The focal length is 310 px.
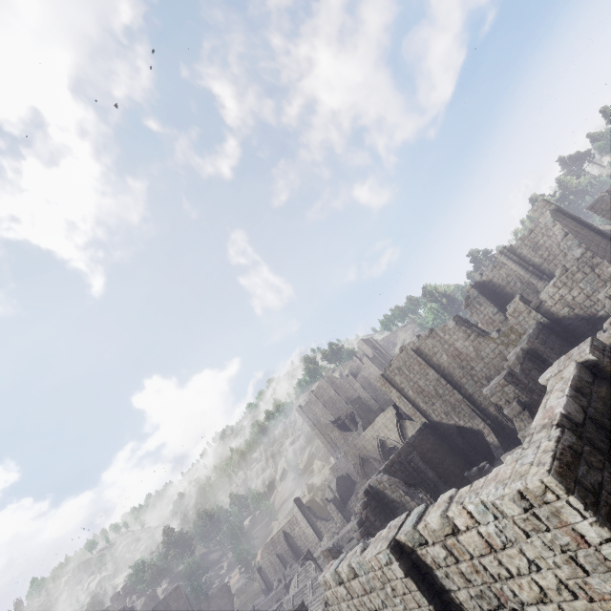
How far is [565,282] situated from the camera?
19672 mm

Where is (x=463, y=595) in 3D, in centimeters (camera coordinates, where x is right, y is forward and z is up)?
(346, 670, -635)

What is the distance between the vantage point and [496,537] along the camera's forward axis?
573 centimetres

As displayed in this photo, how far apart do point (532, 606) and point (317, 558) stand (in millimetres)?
39159

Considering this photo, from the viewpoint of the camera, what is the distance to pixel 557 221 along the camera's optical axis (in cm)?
2278

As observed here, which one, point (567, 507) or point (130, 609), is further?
point (130, 609)

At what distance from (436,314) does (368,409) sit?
26246 millimetres

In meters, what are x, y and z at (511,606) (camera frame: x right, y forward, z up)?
(3.97, 5.89, -5.81)

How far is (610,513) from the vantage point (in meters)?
4.27

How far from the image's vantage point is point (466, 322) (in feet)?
85.8

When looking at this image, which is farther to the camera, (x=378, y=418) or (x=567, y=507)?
(x=378, y=418)

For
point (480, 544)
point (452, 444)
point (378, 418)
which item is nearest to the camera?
point (480, 544)

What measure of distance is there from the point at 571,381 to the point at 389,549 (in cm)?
589

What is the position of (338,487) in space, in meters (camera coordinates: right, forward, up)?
(4.49, 41.69, -24.82)

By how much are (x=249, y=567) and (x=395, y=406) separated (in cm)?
4952

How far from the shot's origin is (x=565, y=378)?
7.32 metres

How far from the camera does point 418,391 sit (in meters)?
29.8

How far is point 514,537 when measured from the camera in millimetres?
5488

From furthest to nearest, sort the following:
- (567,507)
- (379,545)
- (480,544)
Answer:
1. (379,545)
2. (480,544)
3. (567,507)

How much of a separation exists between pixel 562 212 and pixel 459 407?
734 inches

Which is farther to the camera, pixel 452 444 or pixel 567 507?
pixel 452 444

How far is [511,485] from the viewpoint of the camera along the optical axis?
5.00m

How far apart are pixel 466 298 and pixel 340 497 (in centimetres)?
3011
